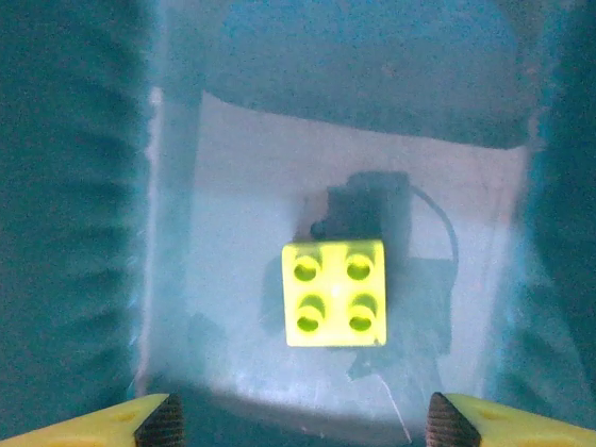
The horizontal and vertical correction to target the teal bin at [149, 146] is 2.3 inches left and 1.6 inches up.
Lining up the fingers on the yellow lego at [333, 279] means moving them 0.4 inches right and 0.3 inches up.
